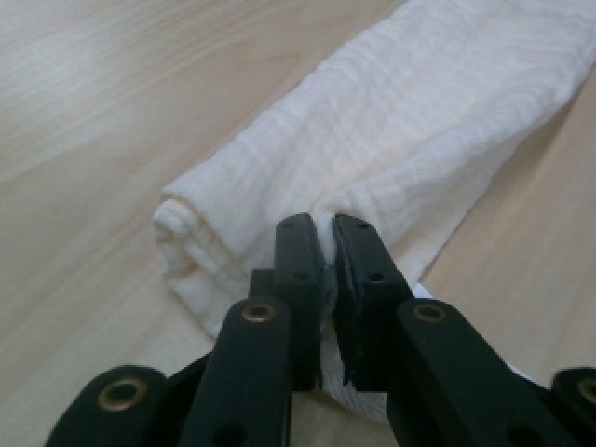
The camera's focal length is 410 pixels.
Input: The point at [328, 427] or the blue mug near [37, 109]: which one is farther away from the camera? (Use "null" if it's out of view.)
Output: null
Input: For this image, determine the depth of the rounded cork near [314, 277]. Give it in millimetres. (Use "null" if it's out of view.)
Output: null
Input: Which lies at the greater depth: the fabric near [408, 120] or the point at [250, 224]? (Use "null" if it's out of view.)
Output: the fabric near [408, 120]
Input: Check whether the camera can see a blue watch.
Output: no
